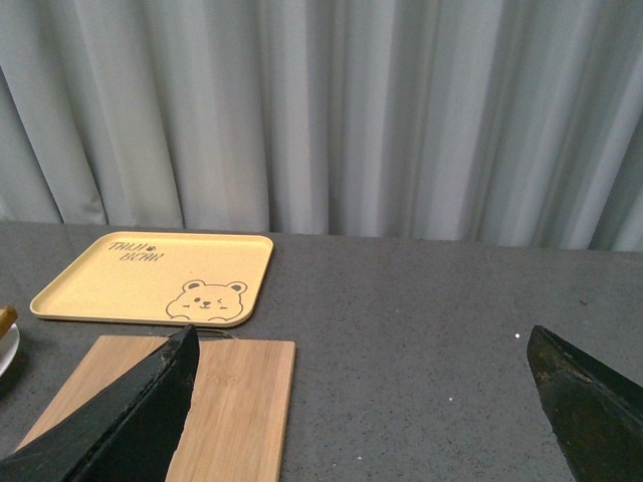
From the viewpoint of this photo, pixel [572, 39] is 55.2 cm away.
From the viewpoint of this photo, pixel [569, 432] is 8.5 cm away.
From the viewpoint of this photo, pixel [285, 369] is 43.1 cm away.
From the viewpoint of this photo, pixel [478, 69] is 58.4 cm away.
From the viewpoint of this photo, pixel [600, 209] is 66.3 cm away.
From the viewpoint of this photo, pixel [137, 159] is 66.4 cm away.
